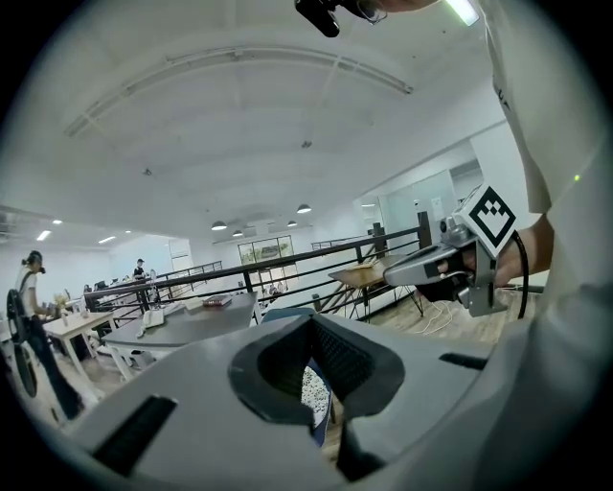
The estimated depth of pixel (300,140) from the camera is 294 cm.
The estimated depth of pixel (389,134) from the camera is 227 cm.
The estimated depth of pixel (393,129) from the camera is 215 cm.
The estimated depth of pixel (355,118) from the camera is 243 cm.
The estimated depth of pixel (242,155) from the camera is 297 cm.
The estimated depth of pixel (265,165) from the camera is 356 cm.
